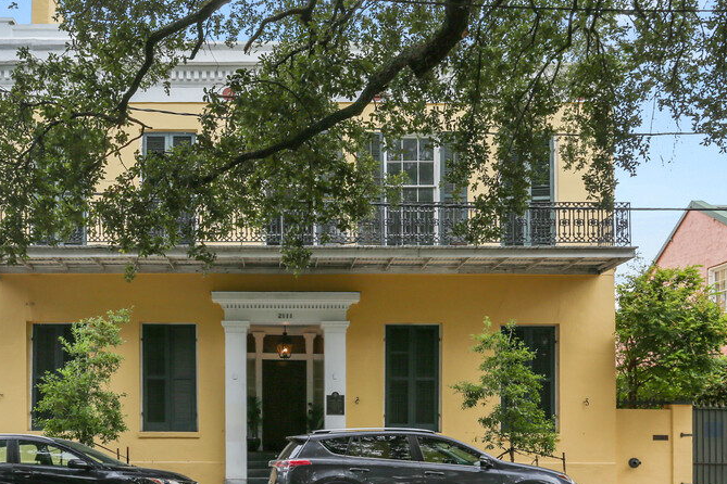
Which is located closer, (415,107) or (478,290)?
(415,107)

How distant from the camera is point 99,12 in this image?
1238 centimetres

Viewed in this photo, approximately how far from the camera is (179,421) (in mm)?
17807

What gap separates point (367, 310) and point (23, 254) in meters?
7.72

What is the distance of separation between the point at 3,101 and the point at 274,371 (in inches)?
381

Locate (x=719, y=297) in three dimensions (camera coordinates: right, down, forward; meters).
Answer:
(9.98, 1.57, 26.32)

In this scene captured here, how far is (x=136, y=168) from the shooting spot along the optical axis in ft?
42.0

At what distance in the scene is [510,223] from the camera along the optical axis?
57.9 ft

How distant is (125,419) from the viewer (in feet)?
57.6

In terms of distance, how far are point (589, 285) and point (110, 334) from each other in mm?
9128

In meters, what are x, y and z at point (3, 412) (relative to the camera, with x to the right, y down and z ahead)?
(-6.73, 3.20, 17.40)

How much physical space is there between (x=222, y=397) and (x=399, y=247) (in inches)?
179

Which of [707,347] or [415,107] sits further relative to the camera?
[707,347]

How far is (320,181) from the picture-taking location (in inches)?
498

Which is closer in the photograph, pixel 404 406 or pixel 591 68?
pixel 591 68

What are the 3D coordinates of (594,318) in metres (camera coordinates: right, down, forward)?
(4.53, 1.50, 18.37)

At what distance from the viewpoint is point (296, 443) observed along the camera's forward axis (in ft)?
43.1

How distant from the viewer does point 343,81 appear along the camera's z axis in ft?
39.7

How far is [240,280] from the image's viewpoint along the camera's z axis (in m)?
17.9

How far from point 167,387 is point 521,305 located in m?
7.02

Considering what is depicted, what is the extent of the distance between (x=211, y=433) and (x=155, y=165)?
23.8 ft
